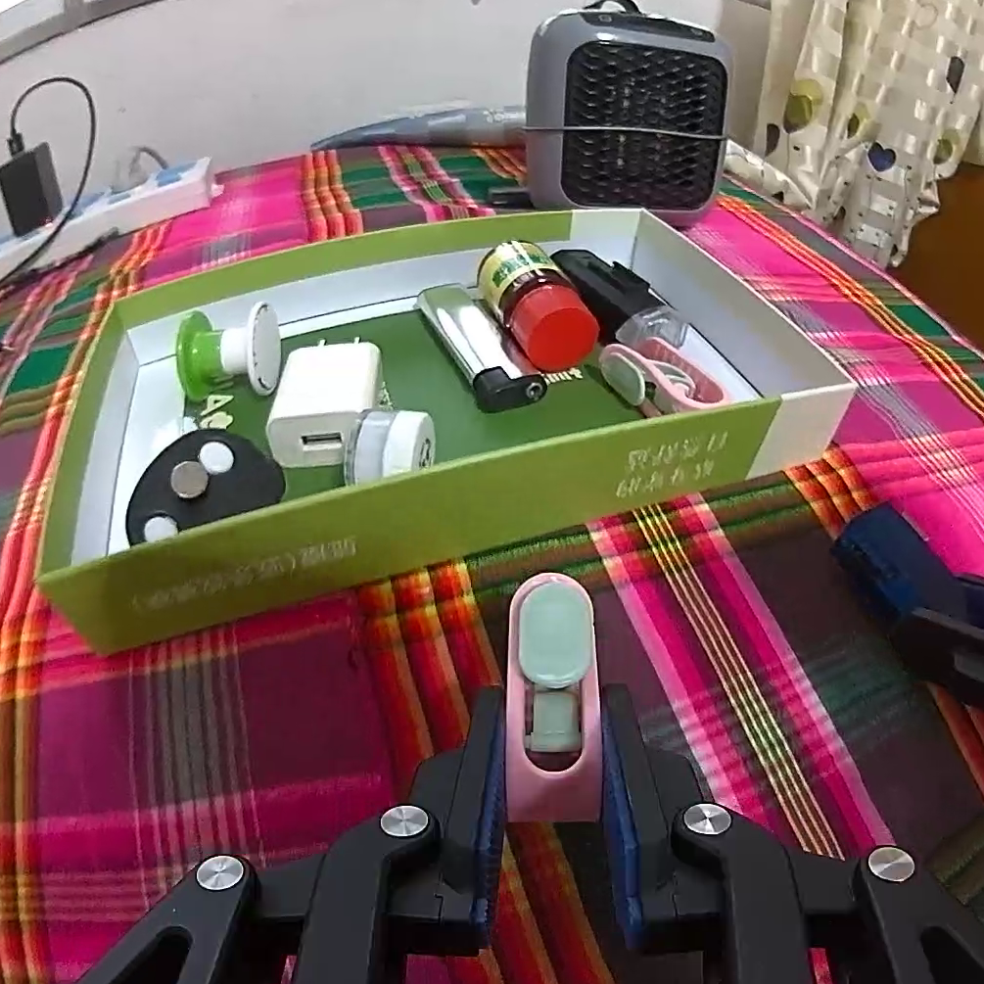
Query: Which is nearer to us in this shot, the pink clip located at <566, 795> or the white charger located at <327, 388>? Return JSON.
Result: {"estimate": "pink clip"}
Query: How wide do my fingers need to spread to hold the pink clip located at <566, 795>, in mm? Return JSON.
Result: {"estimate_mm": 17}
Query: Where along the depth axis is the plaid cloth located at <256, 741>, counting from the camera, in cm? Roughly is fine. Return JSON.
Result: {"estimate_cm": 12}
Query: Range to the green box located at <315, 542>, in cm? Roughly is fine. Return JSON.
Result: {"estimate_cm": 13}
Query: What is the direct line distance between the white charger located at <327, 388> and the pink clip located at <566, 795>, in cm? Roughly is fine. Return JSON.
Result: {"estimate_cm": 13}
